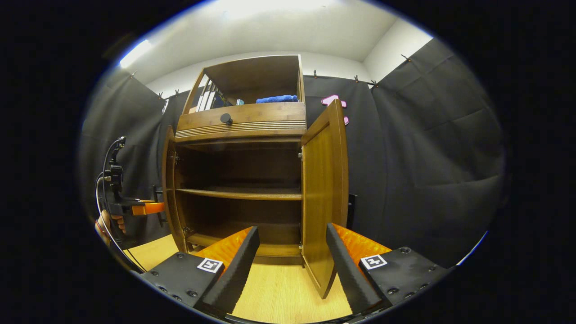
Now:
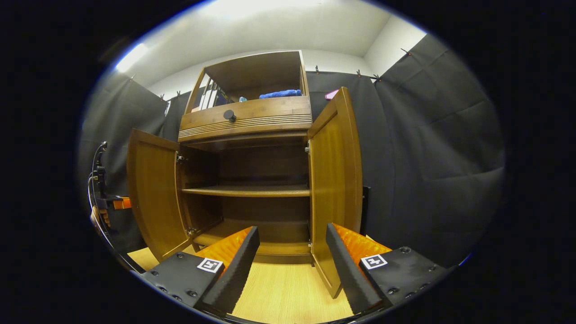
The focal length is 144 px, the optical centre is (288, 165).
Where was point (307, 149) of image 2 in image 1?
[300, 155]
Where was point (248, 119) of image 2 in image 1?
[244, 123]
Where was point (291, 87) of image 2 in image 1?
[288, 90]
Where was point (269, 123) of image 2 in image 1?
[264, 127]
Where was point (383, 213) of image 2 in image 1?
[374, 217]
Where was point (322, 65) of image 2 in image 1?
[321, 70]
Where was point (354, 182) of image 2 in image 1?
[341, 190]
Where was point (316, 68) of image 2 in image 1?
[314, 72]
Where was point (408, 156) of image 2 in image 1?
[401, 163]
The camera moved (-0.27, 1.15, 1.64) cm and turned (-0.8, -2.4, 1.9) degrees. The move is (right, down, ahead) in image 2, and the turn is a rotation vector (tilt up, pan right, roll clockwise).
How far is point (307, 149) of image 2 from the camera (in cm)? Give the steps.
In image 1: (300, 155)
Lens distortion: small
Corrected for the turn = (300, 155) rotated by (0.8, 2.4, -1.9) degrees = (306, 152)
Disparity in y = 152 - 149 = 3 px, too small to triangulate
Estimated depth ~ 48.1 cm
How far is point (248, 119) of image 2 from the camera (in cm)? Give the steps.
In image 1: (244, 123)
Lens distortion: too large to triangulate
Estimated depth ~ 49.5 cm
